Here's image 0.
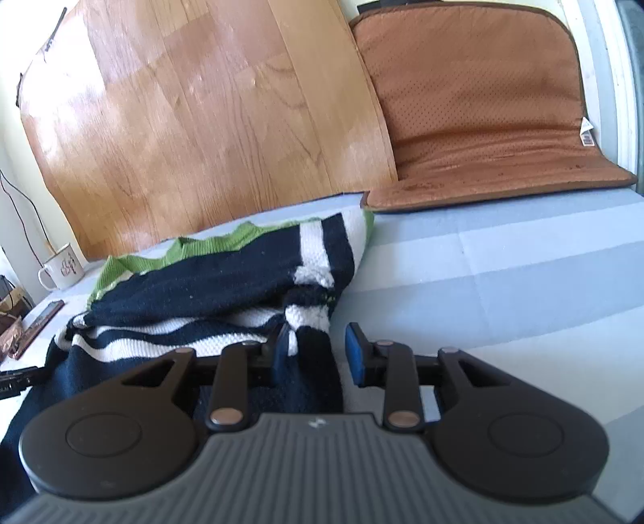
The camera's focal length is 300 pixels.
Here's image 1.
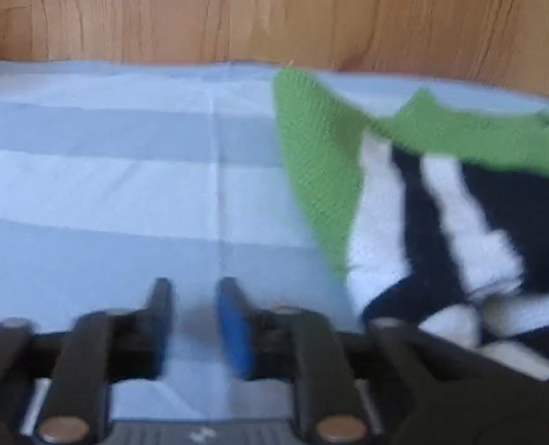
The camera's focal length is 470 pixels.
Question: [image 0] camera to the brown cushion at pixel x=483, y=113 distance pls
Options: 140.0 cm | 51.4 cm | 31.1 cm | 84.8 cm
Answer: 31.1 cm

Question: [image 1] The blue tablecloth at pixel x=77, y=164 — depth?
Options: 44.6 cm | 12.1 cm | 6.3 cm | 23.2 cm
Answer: 23.2 cm

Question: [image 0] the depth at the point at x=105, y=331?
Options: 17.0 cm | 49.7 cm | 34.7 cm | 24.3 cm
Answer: 24.3 cm

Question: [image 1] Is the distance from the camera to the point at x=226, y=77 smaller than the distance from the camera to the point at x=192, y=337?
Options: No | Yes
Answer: No

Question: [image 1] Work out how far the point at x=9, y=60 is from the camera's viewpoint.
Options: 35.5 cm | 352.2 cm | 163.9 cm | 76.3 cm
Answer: 35.5 cm

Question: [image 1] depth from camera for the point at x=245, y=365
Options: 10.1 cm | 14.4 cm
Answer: 10.1 cm

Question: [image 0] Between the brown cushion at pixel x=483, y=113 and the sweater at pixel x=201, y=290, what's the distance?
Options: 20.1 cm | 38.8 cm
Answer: 38.8 cm

